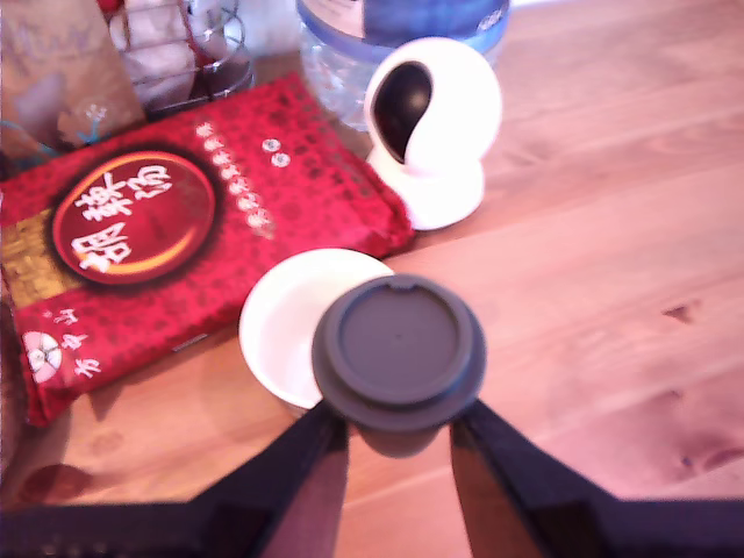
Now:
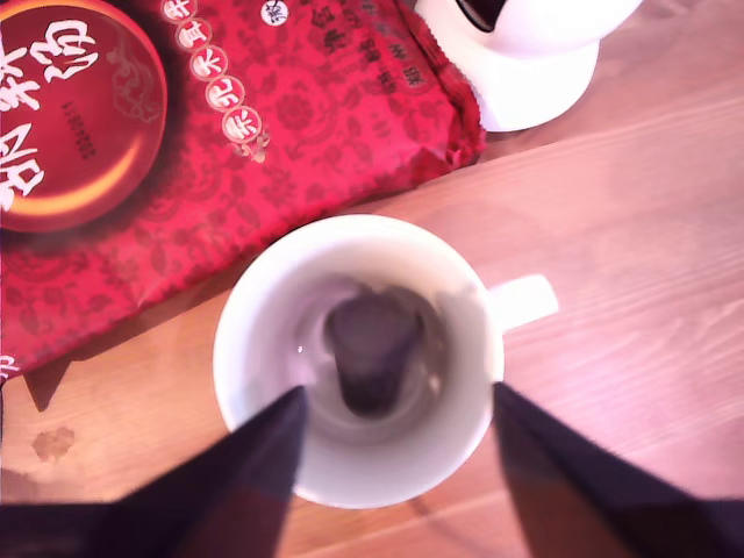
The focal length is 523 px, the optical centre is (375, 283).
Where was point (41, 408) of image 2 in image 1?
[99, 420]
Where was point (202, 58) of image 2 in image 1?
[235, 184]
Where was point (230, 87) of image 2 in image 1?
[252, 198]
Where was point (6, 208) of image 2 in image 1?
[103, 271]
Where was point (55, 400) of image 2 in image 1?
[110, 414]
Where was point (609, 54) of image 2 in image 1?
[495, 186]
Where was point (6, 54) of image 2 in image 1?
[112, 185]
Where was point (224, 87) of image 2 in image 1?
[249, 199]
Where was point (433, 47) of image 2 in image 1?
[376, 179]
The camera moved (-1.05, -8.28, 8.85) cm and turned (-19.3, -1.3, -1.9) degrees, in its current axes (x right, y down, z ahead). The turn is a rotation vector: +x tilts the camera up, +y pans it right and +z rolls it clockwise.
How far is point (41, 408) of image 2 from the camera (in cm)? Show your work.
Same point in image 1: (99, 420)
Lens distortion: small
Corrected for the turn = (99, 420) rotated by (19.3, 1.3, 1.9) degrees = (120, 232)
Shift in y = 232 − 408 = -176 px
Pixels from centre = 232 − 283 = -51 px
Depth = (focal length × move down − pixels from centre × move ahead) ÷ shift = (523 × (-8.28) − (-51) × 8.85) ÷ (-176) = (-4330.44 − (-451.35)) ÷ (-176) = -3879.09 ÷ (-176) = 22.0 cm
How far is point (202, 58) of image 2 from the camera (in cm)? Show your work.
Same point in image 1: (235, 184)
Lens distortion: small
Corrected for the turn = (235, 184) rotated by (19.3, 1.3, 1.9) degrees = (237, -23)
Shift in y = -23 − 58 = -81 px
Pixels from centre = -23 − 283 = -306 px
Depth = (focal length × move down − pixels from centre × move ahead) ÷ shift = (523 × (-8.28) − (-306) × 8.85) ÷ (-81) = (-4330.44 − (-2708.1)) ÷ (-81) = -1622.34 ÷ (-81) = 20.0 cm
